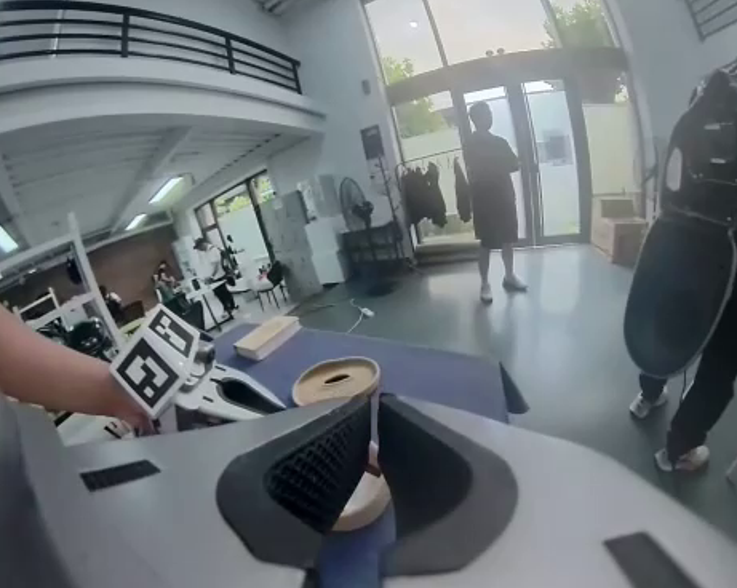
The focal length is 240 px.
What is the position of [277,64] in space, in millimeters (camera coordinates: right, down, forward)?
(-1347, -3233, 2465)

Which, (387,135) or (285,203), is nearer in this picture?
(387,135)

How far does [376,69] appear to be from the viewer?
8.447ft

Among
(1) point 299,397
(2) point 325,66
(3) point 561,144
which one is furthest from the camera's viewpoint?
(2) point 325,66

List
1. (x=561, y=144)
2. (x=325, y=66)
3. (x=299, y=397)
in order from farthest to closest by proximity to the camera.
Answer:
1. (x=325, y=66)
2. (x=561, y=144)
3. (x=299, y=397)

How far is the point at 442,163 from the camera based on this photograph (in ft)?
9.632

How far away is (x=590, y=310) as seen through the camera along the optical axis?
1575mm

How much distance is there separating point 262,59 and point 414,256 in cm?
359.3

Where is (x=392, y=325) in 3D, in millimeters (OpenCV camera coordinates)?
(225, 297, 2271)

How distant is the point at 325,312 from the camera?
2966 millimetres

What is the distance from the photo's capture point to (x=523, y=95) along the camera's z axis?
2.209 meters

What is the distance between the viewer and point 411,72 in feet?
8.516

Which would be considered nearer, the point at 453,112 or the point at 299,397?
the point at 299,397

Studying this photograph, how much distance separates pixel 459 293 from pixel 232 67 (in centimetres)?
369.1

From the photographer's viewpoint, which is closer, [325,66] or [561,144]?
[561,144]

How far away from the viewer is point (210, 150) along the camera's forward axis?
2.951 metres

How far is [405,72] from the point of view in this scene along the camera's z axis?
2.625m

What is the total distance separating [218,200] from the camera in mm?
4689

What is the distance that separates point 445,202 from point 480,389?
316.0 cm

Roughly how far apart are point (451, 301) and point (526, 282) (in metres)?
0.871

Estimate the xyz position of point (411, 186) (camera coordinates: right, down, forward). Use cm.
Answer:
(59.0, -147.7, 307.2)

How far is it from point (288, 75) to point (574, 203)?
14.948 ft

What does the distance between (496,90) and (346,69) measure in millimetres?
2159
